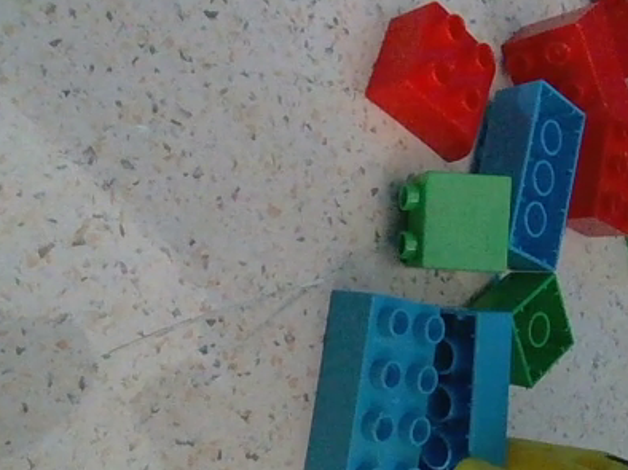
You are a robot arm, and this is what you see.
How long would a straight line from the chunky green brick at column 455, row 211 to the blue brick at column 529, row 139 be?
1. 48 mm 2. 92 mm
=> 1
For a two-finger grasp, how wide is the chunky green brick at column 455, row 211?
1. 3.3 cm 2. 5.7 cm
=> 1
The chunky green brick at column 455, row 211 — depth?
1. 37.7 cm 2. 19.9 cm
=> 2
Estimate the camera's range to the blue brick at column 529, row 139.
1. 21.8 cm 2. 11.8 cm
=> 1
